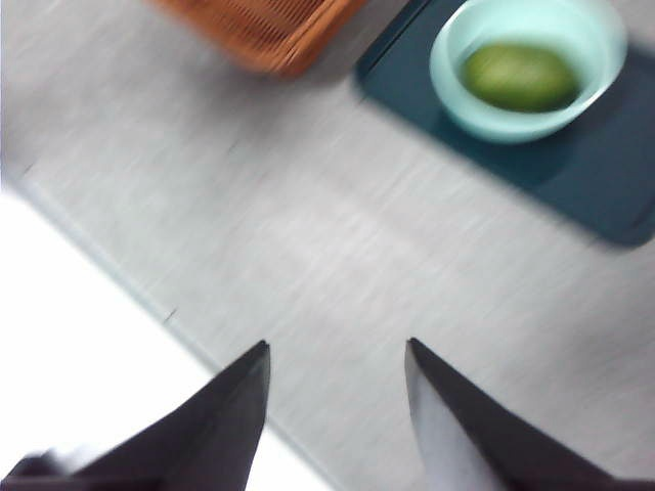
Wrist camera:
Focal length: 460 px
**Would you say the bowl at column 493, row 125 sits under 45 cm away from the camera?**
yes

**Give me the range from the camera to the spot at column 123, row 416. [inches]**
14.1 in

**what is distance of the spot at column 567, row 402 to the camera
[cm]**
30.3 cm

